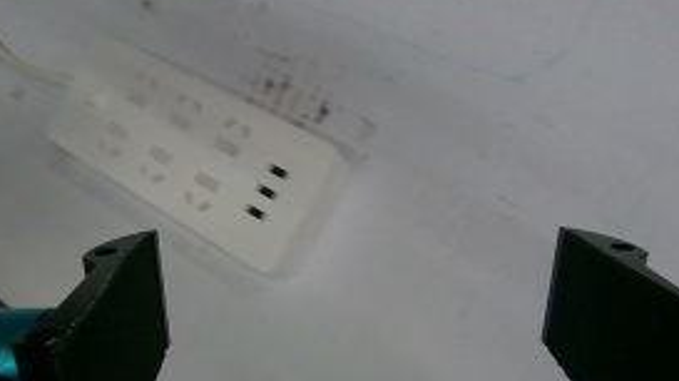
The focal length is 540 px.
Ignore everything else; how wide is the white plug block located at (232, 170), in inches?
~3.4 in
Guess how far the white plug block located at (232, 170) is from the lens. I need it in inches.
~13.3 in
